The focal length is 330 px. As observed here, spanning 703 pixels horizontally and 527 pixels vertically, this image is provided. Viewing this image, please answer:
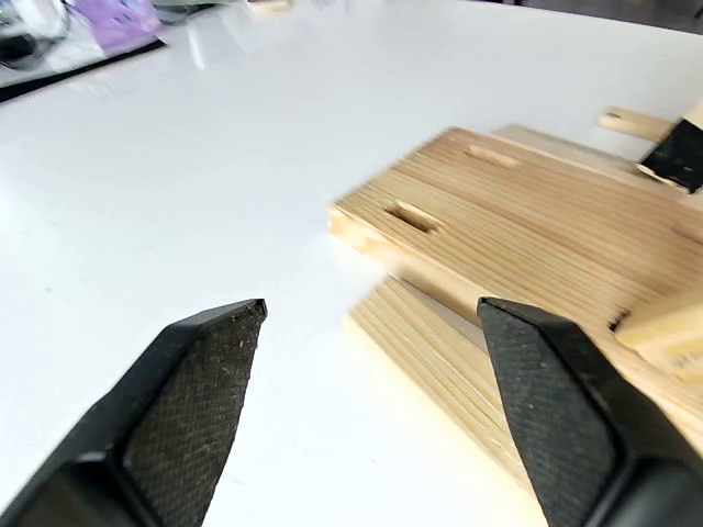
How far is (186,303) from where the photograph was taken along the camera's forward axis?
8.17 inches

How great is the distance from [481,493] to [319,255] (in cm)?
16.2

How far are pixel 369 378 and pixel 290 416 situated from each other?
4.2cm

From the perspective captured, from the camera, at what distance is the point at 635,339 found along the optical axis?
0.14 m

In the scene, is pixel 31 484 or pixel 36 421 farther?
pixel 36 421

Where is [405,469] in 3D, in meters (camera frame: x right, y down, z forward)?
(0.019, 0.079, 0.142)

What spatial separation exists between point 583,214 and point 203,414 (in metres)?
0.23

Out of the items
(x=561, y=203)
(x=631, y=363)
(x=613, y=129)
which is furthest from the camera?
(x=613, y=129)

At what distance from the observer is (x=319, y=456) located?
0.15 m

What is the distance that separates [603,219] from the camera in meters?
0.20

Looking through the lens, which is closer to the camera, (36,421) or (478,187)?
(36,421)

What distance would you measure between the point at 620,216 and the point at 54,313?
1.159ft

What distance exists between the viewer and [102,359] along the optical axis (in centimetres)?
18.4

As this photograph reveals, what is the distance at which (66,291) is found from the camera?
0.717ft

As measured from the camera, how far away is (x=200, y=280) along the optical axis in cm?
22.0

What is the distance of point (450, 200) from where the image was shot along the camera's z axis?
0.22m

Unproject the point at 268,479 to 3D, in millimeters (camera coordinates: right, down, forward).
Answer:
(-39, 83, 142)

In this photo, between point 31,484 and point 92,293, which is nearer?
point 31,484

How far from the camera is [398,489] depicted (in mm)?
138

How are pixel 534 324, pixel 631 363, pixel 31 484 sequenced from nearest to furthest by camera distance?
pixel 31 484 < pixel 534 324 < pixel 631 363

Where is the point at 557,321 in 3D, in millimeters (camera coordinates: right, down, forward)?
(42, 8, 72)

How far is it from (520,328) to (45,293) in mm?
283
